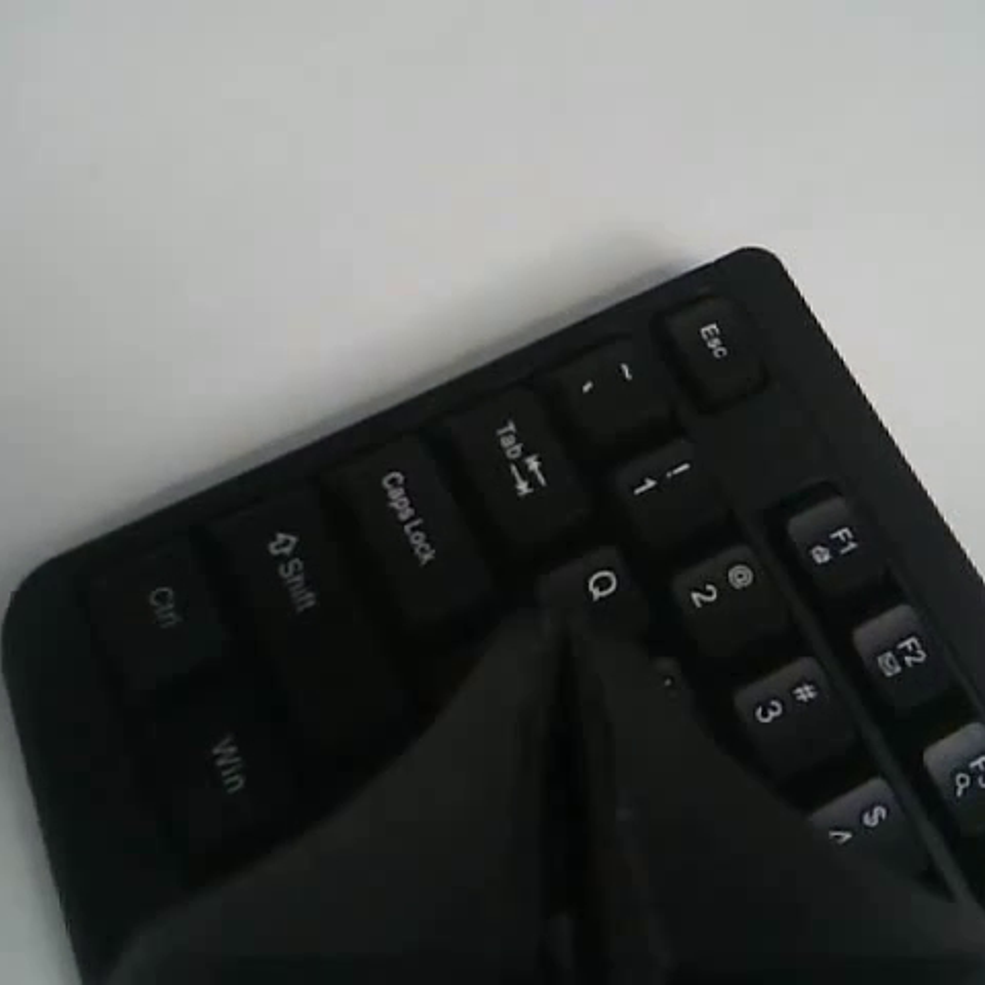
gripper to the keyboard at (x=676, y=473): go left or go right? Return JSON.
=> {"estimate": "right"}
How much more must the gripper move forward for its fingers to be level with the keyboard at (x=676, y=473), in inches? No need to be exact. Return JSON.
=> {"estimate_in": 2}
